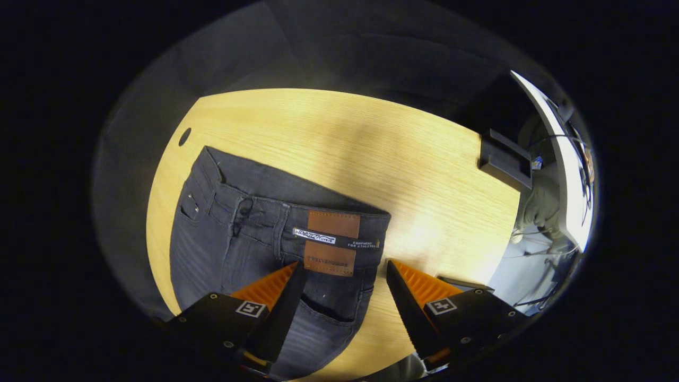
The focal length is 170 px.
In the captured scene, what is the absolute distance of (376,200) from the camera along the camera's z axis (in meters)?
0.17

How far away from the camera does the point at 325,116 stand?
0.20 m

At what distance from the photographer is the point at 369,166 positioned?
0.17 m

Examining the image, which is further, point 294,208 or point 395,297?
point 294,208

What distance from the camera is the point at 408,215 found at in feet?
0.51

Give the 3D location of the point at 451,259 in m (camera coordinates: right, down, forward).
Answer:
(0.114, 0.075, 0.137)

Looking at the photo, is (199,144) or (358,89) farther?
(358,89)

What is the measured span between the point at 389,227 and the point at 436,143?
12.0cm

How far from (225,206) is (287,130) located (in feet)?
0.45

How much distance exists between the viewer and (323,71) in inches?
21.18

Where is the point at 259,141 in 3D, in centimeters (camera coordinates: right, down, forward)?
(-11.4, -8.5, 20.8)

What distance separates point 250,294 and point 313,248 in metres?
0.07

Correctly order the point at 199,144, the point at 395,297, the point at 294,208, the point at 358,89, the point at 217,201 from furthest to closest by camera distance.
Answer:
the point at 358,89 → the point at 199,144 → the point at 217,201 → the point at 294,208 → the point at 395,297

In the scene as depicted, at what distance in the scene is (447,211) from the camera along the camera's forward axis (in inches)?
5.87

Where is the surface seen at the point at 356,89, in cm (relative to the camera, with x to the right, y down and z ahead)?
(7.2, -56.2, 65.6)

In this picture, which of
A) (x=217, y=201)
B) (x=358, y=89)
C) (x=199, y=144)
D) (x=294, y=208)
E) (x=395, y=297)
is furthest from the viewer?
(x=358, y=89)

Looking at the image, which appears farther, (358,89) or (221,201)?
(358,89)

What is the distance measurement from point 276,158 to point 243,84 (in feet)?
1.71

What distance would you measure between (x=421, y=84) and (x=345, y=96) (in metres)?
0.60

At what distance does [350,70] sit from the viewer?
0.53 meters

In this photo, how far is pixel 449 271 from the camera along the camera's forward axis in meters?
0.14

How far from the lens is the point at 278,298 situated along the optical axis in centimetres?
8.4

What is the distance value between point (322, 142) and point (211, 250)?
0.726ft
